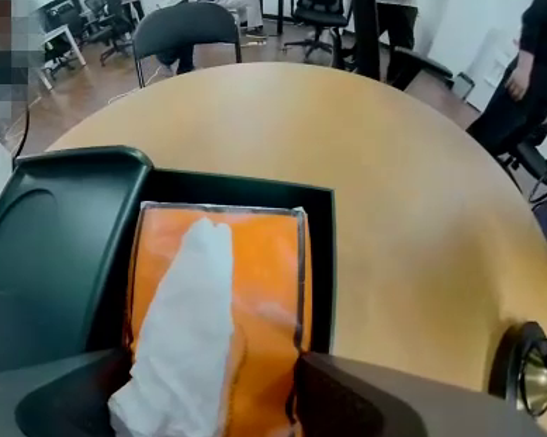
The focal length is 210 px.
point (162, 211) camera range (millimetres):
86
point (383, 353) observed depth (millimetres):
143
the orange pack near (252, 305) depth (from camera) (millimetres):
79
